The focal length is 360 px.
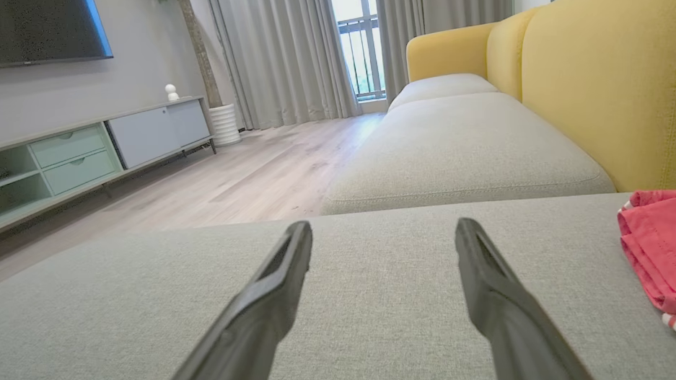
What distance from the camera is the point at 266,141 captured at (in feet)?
11.03

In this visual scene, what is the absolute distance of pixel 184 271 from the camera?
0.42 m

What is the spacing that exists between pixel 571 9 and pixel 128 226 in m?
2.00

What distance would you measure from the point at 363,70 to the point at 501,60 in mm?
2190

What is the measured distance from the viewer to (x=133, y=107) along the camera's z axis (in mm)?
2874

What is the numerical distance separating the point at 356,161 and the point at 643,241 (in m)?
0.62

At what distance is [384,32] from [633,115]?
3282 millimetres

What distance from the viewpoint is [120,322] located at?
0.35 m

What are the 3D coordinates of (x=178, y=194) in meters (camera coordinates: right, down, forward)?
(-0.945, 0.028, 2.232)

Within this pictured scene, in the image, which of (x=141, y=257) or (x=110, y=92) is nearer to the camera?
(x=141, y=257)

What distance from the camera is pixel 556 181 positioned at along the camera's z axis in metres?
0.56

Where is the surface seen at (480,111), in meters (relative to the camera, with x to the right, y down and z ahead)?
(0.440, -0.244, 1.060)

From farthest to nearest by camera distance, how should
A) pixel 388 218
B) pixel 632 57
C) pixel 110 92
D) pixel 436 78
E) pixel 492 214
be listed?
pixel 110 92, pixel 436 78, pixel 632 57, pixel 388 218, pixel 492 214

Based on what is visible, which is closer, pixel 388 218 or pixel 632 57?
pixel 388 218

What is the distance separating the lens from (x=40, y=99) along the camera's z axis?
2.28 m

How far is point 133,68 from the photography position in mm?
2915

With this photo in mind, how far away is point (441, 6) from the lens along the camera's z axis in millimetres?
3260

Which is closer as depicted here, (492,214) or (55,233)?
(492,214)

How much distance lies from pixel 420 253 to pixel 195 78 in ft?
12.00

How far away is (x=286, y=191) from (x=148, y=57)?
202.0 centimetres

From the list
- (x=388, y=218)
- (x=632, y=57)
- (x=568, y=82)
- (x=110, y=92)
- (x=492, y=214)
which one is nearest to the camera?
(x=492, y=214)

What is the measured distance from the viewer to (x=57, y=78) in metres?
2.38

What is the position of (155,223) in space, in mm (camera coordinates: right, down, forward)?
(-874, 162, 1805)
